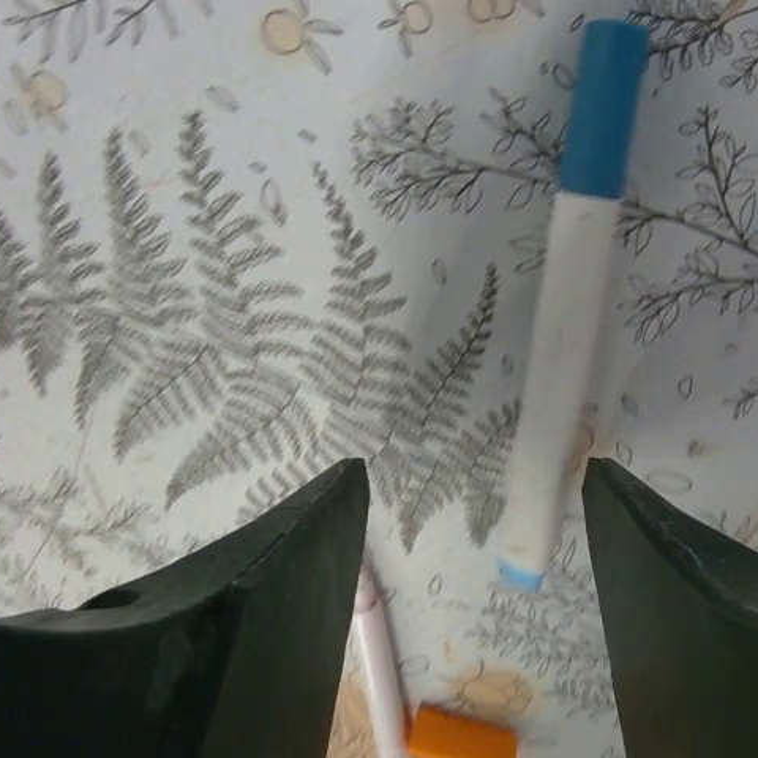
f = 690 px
In the gripper's forward direction, the gap from the tips to the white pen seen at (x=613, y=56) measures 1.7 inches.
To be in line with the pen barrel seen at (x=572, y=300), the fingertips should slide 0.8 inches to the right.
Aligning the TCP with the white pen seen at (x=613, y=56) requires a shift to the right.
Projected onto the approach axis, the distance from the fingertips to the pen barrel seen at (x=572, y=300) comes to 0.9 inches.
